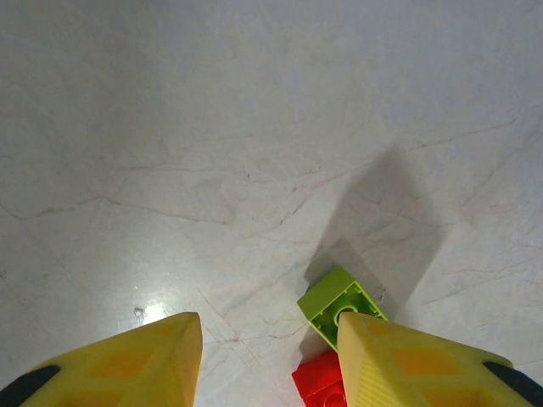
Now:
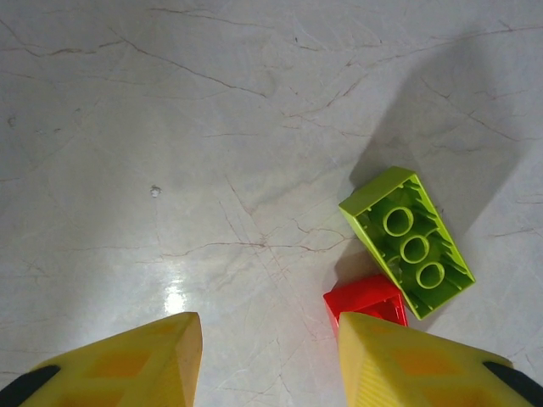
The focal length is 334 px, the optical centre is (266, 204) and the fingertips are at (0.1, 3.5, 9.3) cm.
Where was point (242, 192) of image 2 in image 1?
[214, 301]
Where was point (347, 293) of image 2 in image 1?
[311, 372]
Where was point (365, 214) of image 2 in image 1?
[318, 316]
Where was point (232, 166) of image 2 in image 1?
[204, 282]
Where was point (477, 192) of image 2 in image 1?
[411, 271]
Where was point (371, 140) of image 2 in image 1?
[319, 245]
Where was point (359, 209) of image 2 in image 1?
[313, 313]
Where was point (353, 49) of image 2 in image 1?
[297, 177]
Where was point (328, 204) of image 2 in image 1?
[289, 299]
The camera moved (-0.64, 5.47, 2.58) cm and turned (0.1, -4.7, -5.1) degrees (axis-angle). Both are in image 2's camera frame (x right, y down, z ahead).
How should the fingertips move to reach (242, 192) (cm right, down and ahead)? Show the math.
In image 1: (214, 301)
Lens distortion: small
Without the rotation = (214, 301) rotated by (-0.1, 4.7, 5.1) degrees = (233, 297)
Parallax in y = 297 − 192 = 105 px
Pixels from centre = 297 − 204 = 93 px
Depth = (focal length × move down − pixels from centre × move ahead) / parallax = (334 × 5.47 − 93 × 2.58) / 105 = (1826.98 − 239.94) / 105 = 1587.04 / 105 = 15.1 cm
Right of the camera = (x − centre x) × depth / focal length = (242 − 266) × 15.1 / 334 = -1.1 cm
Down from the camera = (y − centre y) × depth / focal length = (192 − 204) × 15.1 / 334 = -0.5 cm
From the fingertips = (right, down, depth) − fingertips = (-1.1, -0.5, 15.1) − (0.1, 3.5, 9.3) = (-1.2, -4.0, 5.8) cm
Would the fingertips close on that exact spot? no
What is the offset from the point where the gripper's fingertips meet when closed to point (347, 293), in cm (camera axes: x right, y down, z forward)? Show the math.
In image 1: (311, 372)
Lens distortion: small
Without the rotation = (311, 372) rotated by (-0.1, 4.7, 5.1) degrees = (324, 379)
Parallax in y = 379 − 293 = 86 px
Pixels from centre = 379 − 204 = 175 px
Depth = (focal length × move down − pixels from centre × move ahead) / parallax = (334 × 5.47 − 175 × 2.58) / 86 = (1826.98 − 451.5) / 86 = 1375.48 / 86 = 16.0 cm
Right of the camera = (x − centre x) × depth / focal length = (347 − 266) × 16.0 / 334 = 3.9 cm
Down from the camera = (y − centre y) × depth / focal length = (293 − 204) × 16.0 / 334 = 4.3 cm
From the fingertips = (right, down, depth) − fingertips = (3.9, 4.3, 16.0) − (0.1, 3.5, 9.3) = (3.8, 0.8, 6.7) cm
Would the fingertips close on that exact spot? no
